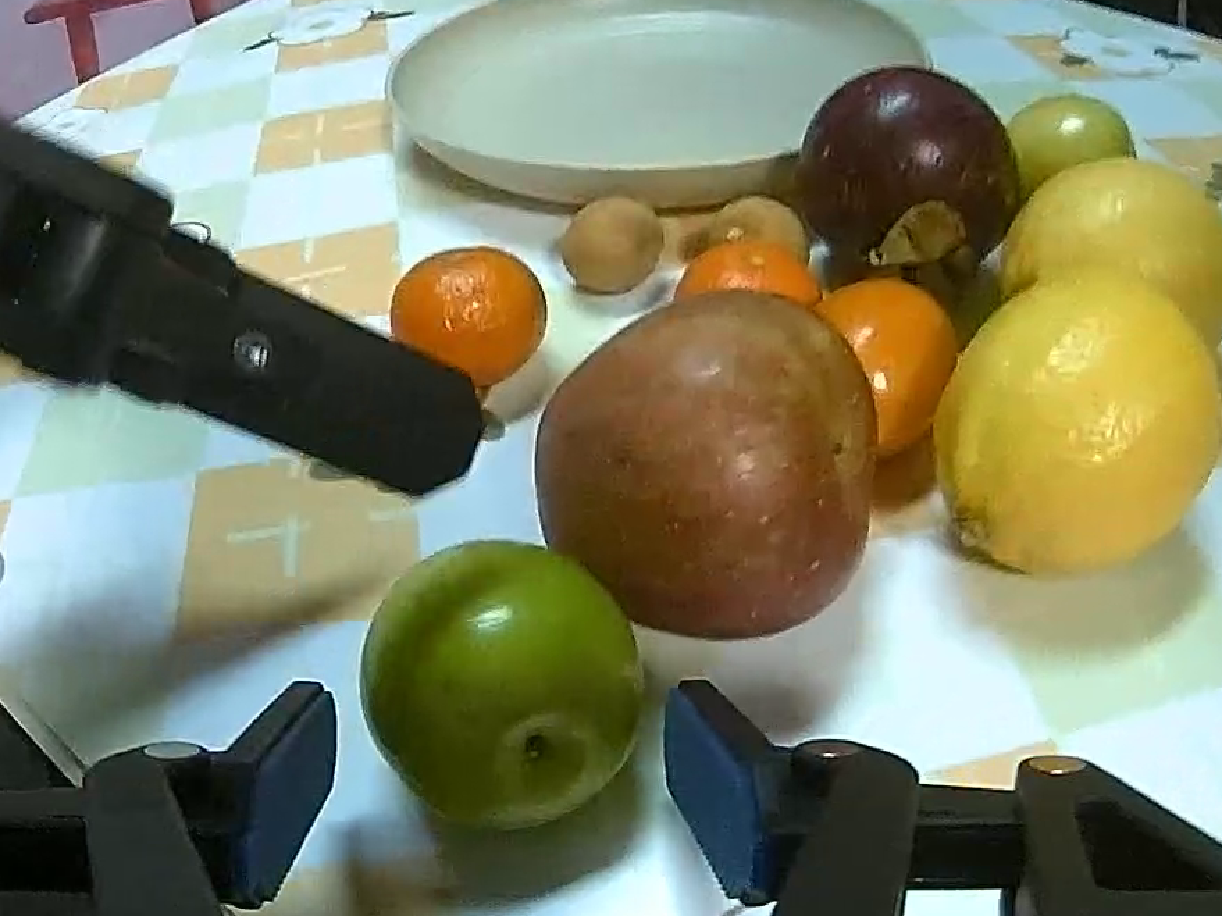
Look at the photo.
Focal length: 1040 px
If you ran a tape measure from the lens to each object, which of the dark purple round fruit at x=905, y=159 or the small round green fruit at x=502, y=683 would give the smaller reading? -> The small round green fruit
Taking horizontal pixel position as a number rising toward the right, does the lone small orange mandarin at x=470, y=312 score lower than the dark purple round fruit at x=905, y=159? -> Yes
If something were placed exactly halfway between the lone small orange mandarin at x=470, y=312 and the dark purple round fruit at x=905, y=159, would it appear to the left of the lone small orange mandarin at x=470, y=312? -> No
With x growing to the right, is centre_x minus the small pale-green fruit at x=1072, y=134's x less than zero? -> Yes
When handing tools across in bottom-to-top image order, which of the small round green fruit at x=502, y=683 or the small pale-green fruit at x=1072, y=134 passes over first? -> The small round green fruit
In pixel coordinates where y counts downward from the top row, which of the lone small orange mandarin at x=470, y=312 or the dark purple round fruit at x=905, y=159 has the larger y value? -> The lone small orange mandarin
